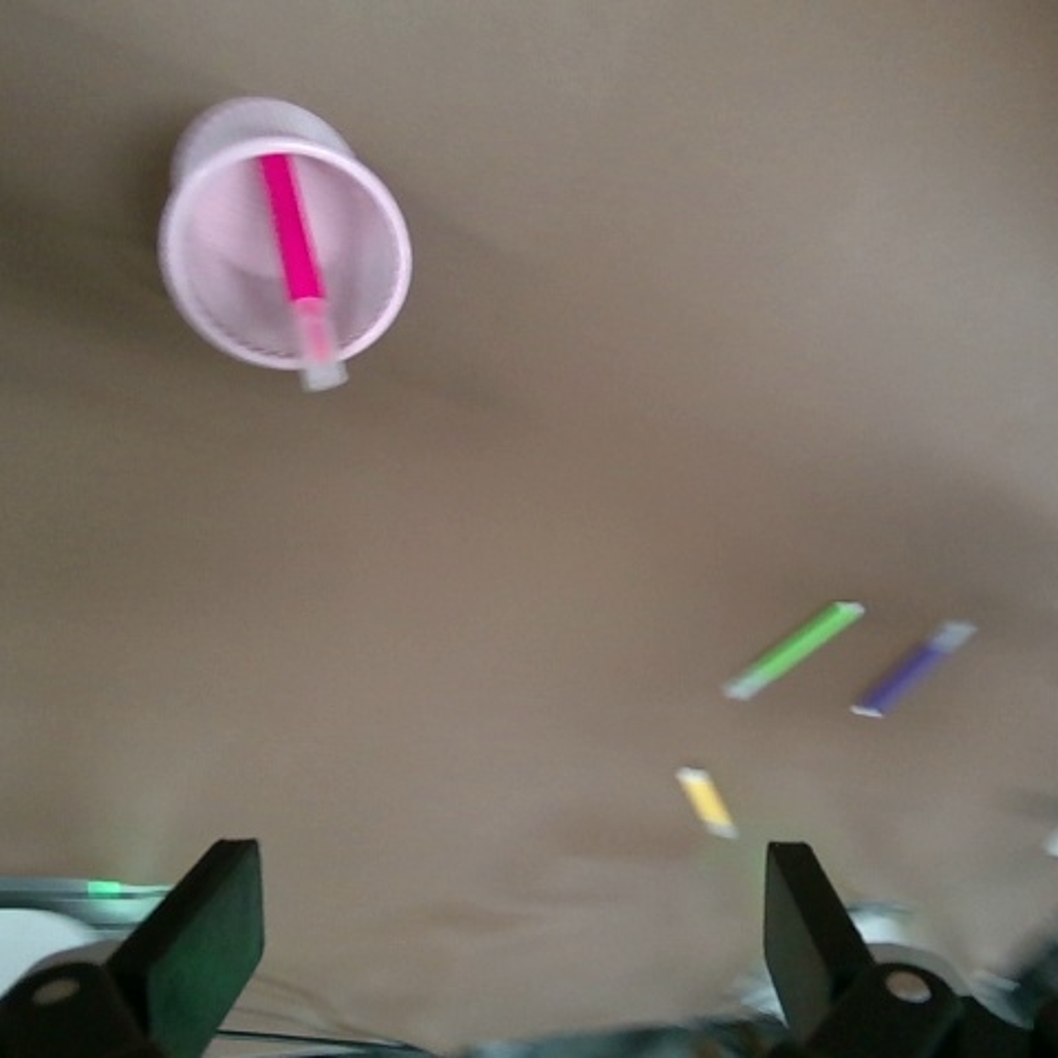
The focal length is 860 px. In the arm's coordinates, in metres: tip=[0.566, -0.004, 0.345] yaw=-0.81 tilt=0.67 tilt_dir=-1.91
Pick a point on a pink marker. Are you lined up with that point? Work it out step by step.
Pink marker: at (322, 369)
Where the gripper would land if lowered straight down: (327, 322)
Offset right in the image ~ -0.006 m
Offset up in the image ~ -0.015 m
Image right, in the arm's axes = (cos(yaw), sin(yaw)) = (cos(-0.81), sin(-0.81)) = (0.689, -0.724)
Image up, in the arm's axes = (-sin(yaw), cos(yaw)) = (0.724, 0.689)
Move = offset right * image right + offset up * image up = -0.006 * (0.689, -0.724) + (-0.015) * (0.724, 0.689) = (-0.015, -0.006) m
New position = tip + move = (0.566, -0.004) + (-0.015, -0.006) = (0.551, -0.010) m
Length of the move = sqrt((-0.015)**2 + (-0.006)**2) = 0.016 m
Lined up (within 0.02 m)? 0.016 < 0.02, so yes
